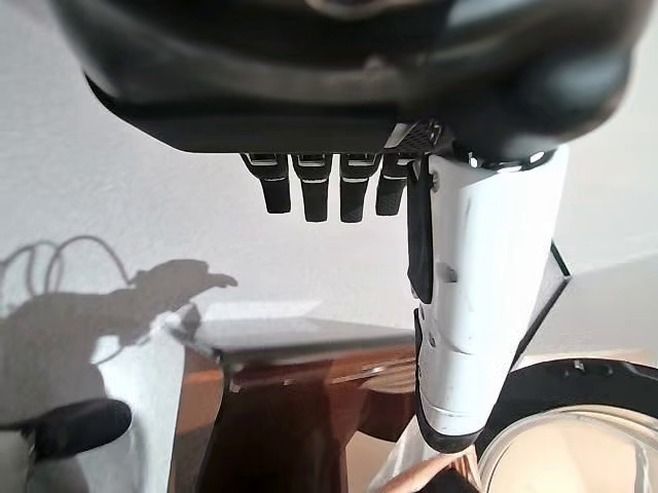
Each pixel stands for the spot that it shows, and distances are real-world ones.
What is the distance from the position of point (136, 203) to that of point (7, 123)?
0.658 ft

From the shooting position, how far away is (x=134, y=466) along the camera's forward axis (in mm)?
471

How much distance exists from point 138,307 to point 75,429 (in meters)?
0.171

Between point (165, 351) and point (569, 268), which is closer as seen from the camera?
point (165, 351)

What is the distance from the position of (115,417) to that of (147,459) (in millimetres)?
79

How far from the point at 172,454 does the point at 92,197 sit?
41.2 centimetres

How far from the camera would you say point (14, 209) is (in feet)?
1.521

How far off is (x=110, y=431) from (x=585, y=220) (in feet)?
5.107

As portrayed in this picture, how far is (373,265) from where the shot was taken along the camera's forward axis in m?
0.818

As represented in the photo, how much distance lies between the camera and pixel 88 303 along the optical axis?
0.482m

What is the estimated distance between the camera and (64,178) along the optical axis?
506 mm

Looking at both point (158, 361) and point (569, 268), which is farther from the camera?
point (569, 268)

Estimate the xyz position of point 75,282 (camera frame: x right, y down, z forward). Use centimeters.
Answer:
(-37.8, 5.9, 47.9)

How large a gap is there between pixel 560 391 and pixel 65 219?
741 mm

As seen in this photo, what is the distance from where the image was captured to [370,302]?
78.6 centimetres

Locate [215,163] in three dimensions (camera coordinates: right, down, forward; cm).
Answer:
(-24.0, -15.3, 65.1)

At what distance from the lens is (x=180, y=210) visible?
0.590 meters

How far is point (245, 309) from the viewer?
0.613 metres

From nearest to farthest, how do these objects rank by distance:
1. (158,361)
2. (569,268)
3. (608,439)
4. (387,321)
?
(608,439)
(158,361)
(387,321)
(569,268)

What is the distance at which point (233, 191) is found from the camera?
65.9 centimetres

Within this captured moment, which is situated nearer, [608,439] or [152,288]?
[608,439]

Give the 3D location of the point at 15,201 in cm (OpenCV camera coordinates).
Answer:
(-45.4, -5.7, 46.6)

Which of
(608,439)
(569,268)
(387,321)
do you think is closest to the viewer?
(608,439)
